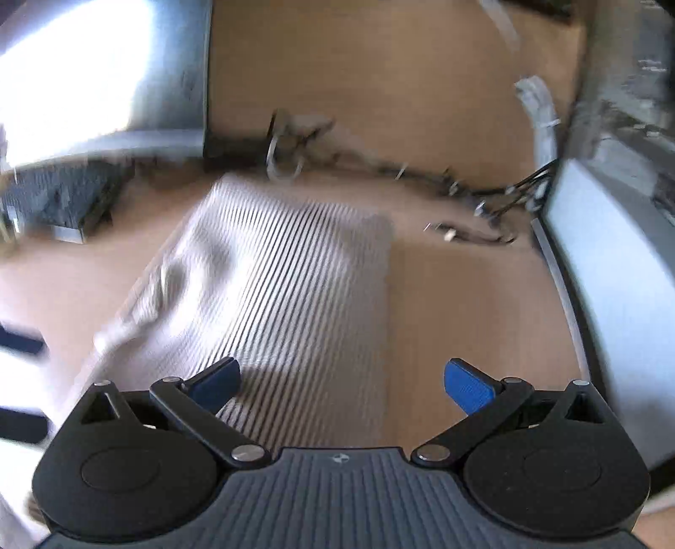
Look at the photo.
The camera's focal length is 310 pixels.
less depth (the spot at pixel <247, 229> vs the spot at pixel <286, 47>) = the spot at pixel <247, 229>
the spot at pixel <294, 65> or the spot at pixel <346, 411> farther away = the spot at pixel <294, 65>
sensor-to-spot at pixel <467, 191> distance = 377 mm
